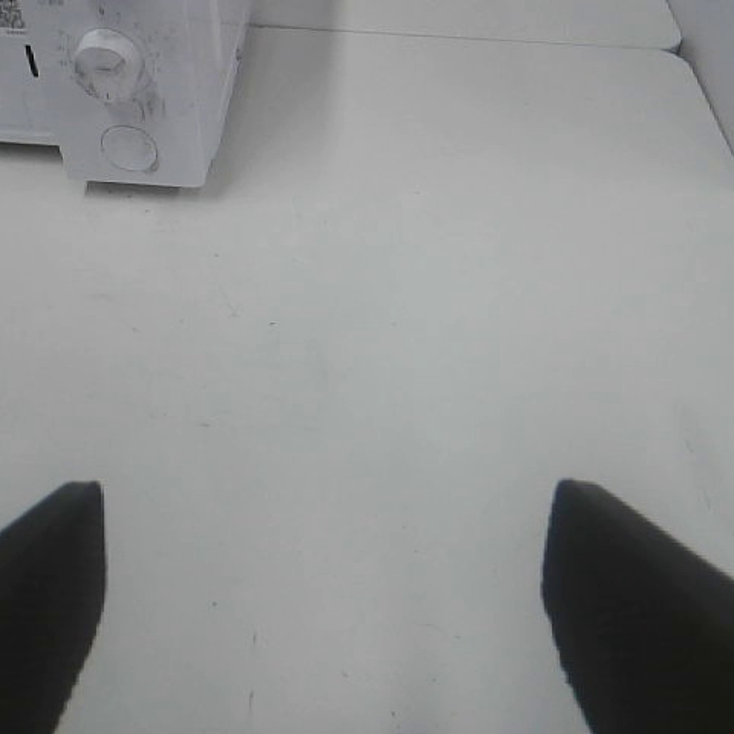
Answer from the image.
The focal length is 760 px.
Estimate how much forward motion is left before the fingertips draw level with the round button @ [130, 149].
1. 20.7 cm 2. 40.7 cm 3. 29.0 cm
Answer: 2
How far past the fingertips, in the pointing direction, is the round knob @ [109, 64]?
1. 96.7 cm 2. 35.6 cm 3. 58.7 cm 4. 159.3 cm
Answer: 2
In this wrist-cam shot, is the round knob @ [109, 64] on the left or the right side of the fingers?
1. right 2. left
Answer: 2
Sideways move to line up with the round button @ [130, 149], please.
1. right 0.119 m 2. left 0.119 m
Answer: 2
